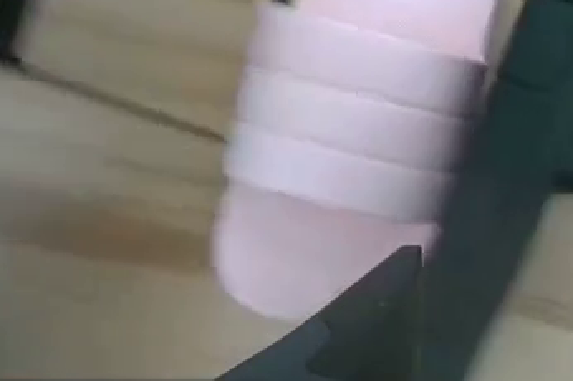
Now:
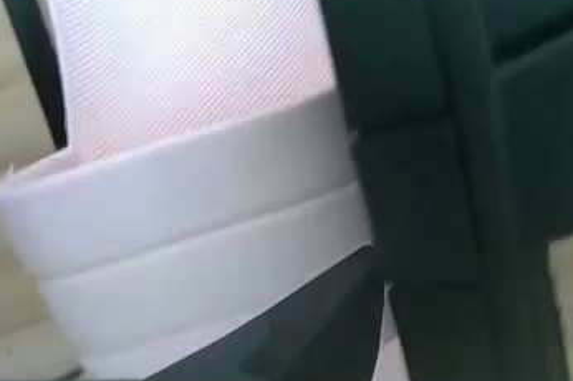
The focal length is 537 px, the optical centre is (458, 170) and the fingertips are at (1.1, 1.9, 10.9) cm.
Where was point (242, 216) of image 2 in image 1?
[377, 94]
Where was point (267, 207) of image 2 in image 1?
[392, 98]
